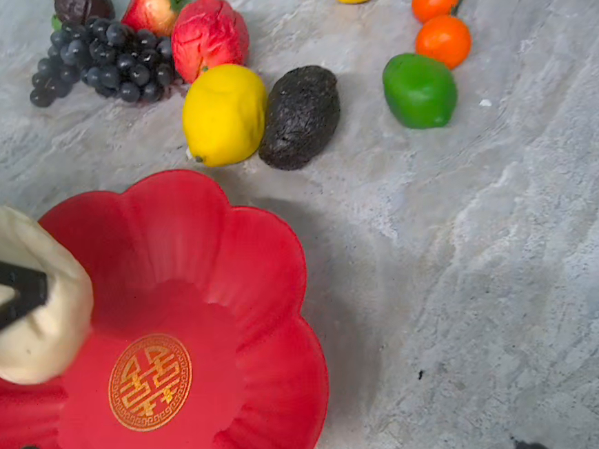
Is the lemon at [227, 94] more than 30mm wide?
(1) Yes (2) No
1
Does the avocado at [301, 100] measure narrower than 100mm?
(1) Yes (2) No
1
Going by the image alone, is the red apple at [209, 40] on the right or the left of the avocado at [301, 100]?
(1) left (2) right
1
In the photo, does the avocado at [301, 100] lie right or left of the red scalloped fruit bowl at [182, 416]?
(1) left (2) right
2
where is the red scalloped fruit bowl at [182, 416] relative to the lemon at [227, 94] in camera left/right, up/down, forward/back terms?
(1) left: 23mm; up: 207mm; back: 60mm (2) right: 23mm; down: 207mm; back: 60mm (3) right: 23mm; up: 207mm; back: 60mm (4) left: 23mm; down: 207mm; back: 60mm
4
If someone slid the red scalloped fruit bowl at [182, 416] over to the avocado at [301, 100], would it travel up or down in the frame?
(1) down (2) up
2
